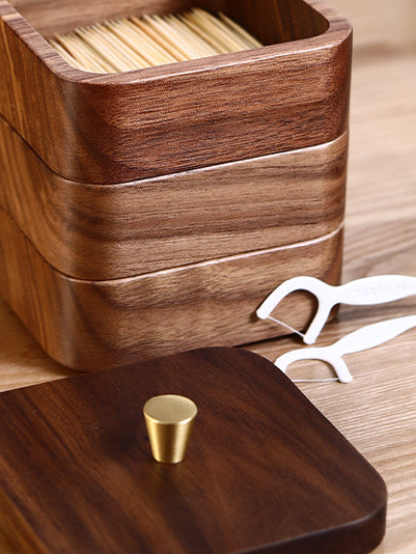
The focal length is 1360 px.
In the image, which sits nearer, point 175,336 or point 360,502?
point 360,502

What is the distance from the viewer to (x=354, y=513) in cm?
49

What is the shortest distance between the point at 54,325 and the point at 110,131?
101mm

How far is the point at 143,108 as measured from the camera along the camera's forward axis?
1.75 feet

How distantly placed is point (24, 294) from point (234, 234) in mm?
105

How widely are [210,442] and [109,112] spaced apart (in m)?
0.13

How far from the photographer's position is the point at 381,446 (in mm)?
568

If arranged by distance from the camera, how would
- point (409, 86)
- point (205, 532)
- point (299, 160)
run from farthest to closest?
1. point (409, 86)
2. point (299, 160)
3. point (205, 532)

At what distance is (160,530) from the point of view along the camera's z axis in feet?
1.58

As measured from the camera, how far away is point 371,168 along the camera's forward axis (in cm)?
78

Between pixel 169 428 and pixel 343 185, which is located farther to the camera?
pixel 343 185

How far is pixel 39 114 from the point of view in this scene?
56cm

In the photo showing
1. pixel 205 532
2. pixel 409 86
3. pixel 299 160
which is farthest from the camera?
pixel 409 86

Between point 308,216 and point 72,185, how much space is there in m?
0.11

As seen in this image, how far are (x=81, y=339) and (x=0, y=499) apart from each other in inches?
3.8

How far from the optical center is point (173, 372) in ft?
1.85

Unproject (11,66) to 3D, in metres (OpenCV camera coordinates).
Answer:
(-0.08, -0.09, 0.57)

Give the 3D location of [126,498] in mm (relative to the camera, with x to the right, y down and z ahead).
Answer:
(-30, 80, 496)

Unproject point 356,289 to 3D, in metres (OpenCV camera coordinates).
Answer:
(0.07, 0.01, 0.64)

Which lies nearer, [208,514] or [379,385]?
[208,514]

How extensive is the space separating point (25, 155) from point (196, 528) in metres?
0.19

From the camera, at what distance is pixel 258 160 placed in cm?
57

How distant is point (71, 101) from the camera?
0.53m
